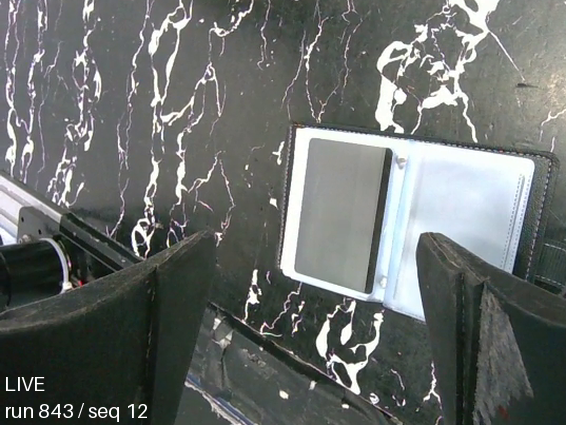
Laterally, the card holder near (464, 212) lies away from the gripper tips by 7.4 cm to the right.
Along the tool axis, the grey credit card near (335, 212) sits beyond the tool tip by 6.7 cm.
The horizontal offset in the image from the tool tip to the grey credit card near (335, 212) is 0.8 cm to the right.
